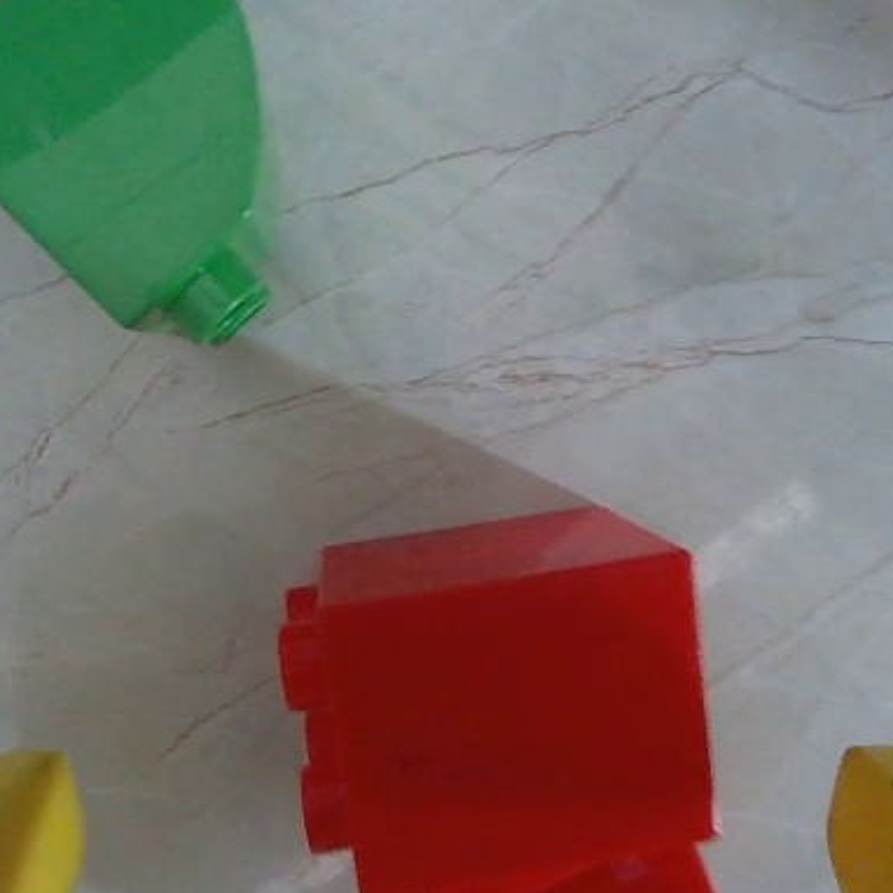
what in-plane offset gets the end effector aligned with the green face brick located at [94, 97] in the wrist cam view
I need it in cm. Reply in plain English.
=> Adjust 3.2 cm to the left and 6.5 cm up.
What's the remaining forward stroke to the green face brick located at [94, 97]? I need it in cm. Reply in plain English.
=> Roughly 1.9 cm.
